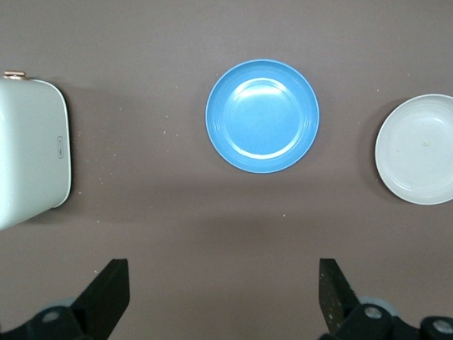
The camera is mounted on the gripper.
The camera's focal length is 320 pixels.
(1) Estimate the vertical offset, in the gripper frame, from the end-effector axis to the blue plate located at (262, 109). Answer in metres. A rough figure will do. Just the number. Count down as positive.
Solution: -0.08
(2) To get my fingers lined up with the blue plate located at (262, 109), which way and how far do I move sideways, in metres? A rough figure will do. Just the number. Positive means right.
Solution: 0.04
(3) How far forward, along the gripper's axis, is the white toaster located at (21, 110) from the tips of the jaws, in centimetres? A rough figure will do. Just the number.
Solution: 31
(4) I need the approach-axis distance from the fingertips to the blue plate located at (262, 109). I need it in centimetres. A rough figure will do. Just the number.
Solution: 43
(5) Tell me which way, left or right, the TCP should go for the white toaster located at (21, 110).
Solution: left
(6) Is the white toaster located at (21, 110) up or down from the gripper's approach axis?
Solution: up
